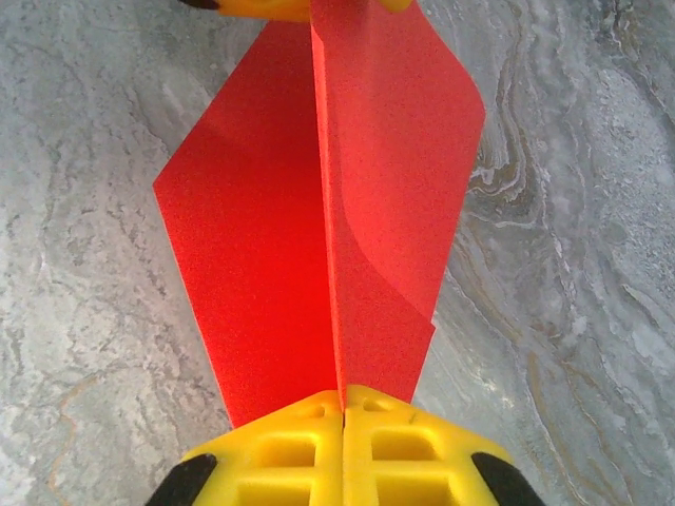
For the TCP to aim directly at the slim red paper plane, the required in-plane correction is 0.010 m to the left and 0.031 m up.
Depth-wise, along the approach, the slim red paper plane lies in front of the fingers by 0.062 m.
